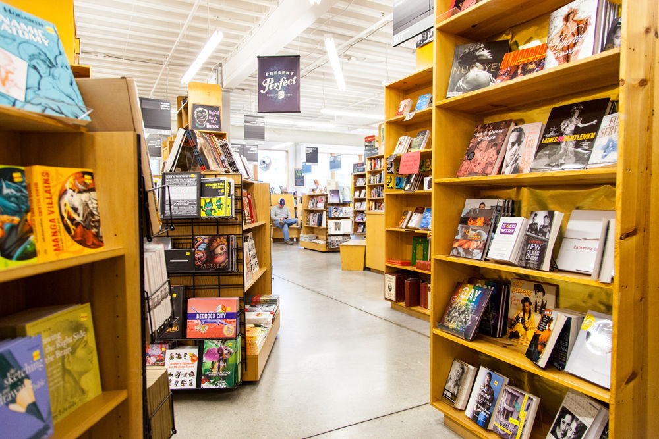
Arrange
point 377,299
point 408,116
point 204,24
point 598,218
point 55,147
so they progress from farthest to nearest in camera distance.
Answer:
point 204,24 → point 377,299 → point 408,116 → point 598,218 → point 55,147

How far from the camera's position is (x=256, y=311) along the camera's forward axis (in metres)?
3.33

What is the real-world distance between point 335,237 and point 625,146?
864 cm

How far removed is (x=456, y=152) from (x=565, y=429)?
1.50 meters

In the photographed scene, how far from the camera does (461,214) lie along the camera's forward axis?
2295 mm

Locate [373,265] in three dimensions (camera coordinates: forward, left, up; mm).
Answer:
(6996, -807, -850)

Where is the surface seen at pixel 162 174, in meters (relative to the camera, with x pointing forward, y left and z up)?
(2.55, 1.12, 0.30)

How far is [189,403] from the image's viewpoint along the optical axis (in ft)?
8.36

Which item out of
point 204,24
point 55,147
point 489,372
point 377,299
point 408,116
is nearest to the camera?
point 55,147

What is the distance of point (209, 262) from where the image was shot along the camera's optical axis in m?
2.64

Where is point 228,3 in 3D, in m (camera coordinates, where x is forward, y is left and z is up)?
(6.33, 1.69, 3.60)

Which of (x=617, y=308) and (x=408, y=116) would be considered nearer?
(x=617, y=308)

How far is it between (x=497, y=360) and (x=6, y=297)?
246 cm

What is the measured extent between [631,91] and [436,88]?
3.23 ft

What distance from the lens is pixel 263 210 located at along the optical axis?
387cm

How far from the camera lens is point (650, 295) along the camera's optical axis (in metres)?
1.52

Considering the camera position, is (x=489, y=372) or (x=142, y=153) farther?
(x=489, y=372)

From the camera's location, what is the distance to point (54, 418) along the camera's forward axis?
108 cm

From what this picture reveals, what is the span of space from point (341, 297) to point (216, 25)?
18.4 ft

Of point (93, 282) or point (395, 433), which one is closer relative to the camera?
point (93, 282)

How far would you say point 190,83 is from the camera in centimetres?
651

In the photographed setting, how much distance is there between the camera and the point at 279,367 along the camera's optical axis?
308 centimetres

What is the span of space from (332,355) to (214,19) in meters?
6.30
